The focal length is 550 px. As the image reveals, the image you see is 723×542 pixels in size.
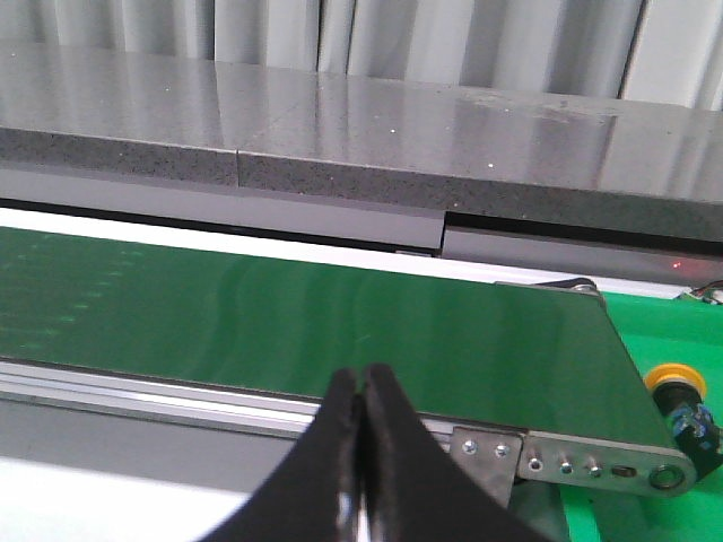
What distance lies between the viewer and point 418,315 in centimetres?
36.2

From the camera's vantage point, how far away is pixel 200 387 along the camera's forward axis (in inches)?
11.28

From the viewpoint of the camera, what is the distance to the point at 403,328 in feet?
1.140

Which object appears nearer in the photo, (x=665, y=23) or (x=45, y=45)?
(x=665, y=23)

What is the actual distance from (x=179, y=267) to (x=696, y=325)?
427 millimetres

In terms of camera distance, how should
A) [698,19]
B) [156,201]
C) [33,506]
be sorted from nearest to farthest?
[33,506] < [156,201] < [698,19]

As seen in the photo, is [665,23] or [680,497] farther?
[665,23]

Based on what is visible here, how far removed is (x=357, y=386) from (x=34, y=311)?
0.303 meters

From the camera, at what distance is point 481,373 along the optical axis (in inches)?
12.25

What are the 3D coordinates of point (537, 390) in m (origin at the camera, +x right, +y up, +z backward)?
(0.097, -0.071, -0.302)

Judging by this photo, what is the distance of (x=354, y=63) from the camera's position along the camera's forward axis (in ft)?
3.637

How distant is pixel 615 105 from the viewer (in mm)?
1017

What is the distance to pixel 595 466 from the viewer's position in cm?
26.8

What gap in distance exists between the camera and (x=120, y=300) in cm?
35.2

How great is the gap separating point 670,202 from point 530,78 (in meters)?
0.644

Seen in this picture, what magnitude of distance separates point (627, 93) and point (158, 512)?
1103 millimetres

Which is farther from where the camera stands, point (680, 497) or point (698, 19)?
point (698, 19)

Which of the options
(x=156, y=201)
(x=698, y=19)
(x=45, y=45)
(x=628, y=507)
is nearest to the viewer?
(x=628, y=507)

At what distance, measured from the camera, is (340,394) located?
9.8 centimetres

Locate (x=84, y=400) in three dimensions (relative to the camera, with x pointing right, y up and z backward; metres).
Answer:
(-0.144, -0.075, -0.296)

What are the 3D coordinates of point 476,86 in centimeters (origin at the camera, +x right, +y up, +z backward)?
(23.9, 34.8, -113.2)

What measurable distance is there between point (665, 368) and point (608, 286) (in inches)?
7.59

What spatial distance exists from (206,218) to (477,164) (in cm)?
30.5
